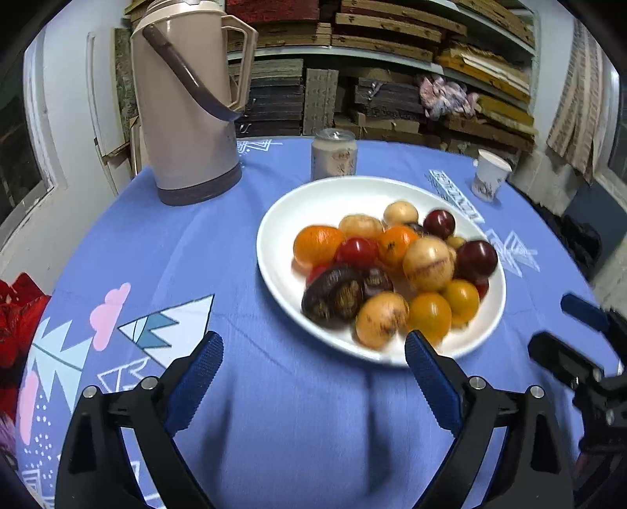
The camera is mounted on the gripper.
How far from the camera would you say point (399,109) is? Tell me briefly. Somewhere near 103.1 centimetres.
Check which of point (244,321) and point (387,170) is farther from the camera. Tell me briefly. Point (387,170) is the more distant one.
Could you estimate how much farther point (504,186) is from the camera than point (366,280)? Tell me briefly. My estimate is 23.9 centimetres.
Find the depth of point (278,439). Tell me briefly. Estimated at 13.2 centimetres.
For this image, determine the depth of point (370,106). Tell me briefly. It's about 103.6 centimetres away.
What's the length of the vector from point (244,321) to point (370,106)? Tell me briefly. Estimated: 126.9 centimetres.
